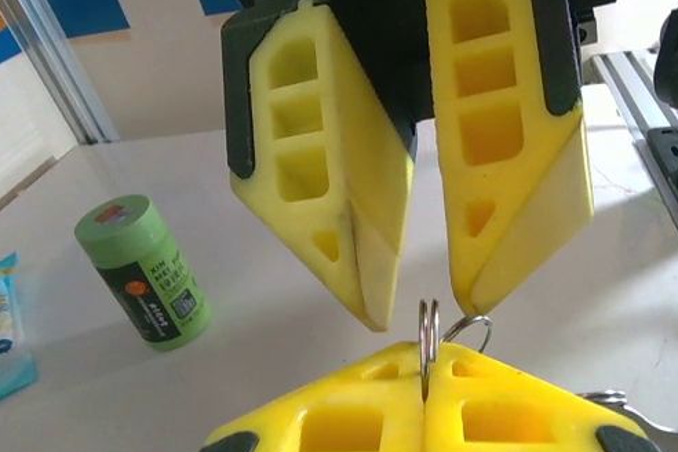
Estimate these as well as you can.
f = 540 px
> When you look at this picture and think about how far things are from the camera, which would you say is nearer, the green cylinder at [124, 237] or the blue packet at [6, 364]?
The green cylinder
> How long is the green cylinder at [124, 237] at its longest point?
About 11.3 centimetres
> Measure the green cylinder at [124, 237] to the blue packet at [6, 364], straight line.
About 16.5 centimetres
